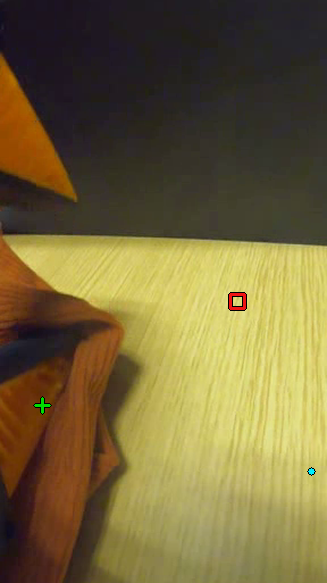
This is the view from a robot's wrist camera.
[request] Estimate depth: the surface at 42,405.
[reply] ~10.8 centimetres
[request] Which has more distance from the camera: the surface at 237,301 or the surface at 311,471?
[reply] The surface at 237,301
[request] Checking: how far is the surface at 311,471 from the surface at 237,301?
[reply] ~11.5 centimetres
